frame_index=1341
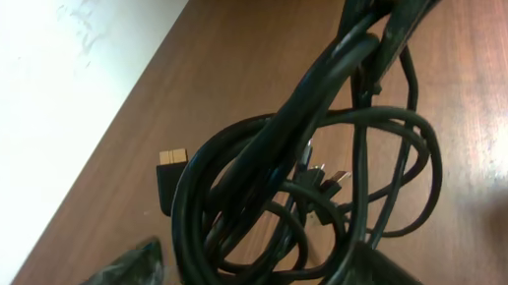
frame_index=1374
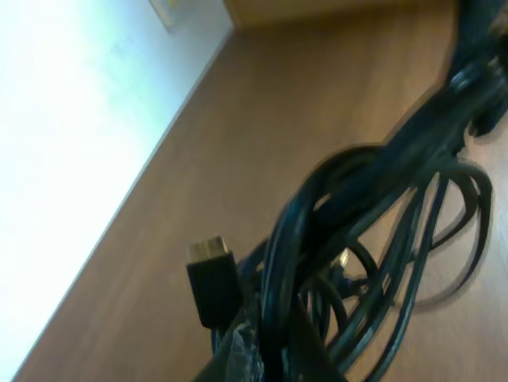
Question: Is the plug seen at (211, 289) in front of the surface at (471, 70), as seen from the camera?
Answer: no

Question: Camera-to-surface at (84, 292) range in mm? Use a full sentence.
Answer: Seen from the camera, the surface at (84, 292) lies at a depth of 587 mm.

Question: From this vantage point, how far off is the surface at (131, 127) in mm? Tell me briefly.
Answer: The scene depth at the surface at (131, 127) is 696 mm.

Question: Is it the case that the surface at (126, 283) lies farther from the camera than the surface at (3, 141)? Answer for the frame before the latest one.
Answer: no

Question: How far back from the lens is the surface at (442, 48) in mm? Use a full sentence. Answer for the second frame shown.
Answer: The surface at (442, 48) has a depth from the camera of 607 mm.

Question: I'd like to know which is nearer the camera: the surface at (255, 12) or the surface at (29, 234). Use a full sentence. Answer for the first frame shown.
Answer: When the surface at (255, 12) and the surface at (29, 234) are compared by distance to the camera, the closer is the surface at (29, 234).

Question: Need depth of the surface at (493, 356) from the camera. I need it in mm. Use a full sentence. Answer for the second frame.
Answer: From the lens, the surface at (493, 356) is about 320 mm away.

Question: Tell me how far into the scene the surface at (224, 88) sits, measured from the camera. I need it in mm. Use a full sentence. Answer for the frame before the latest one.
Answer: The z-distance from the camera to the surface at (224, 88) is 639 mm.

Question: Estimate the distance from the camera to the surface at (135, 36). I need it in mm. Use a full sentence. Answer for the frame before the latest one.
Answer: The surface at (135, 36) appears at a camera distance of 732 mm.

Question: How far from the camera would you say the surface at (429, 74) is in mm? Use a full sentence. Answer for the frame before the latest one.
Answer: The surface at (429, 74) has a depth from the camera of 502 mm.

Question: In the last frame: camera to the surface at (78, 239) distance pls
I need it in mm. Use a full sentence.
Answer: Along the camera's viewing axis, the surface at (78, 239) is 616 mm out.

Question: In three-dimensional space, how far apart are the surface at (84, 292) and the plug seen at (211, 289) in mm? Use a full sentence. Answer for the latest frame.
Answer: The 3D distance between the surface at (84, 292) and the plug seen at (211, 289) comes to 559 mm.

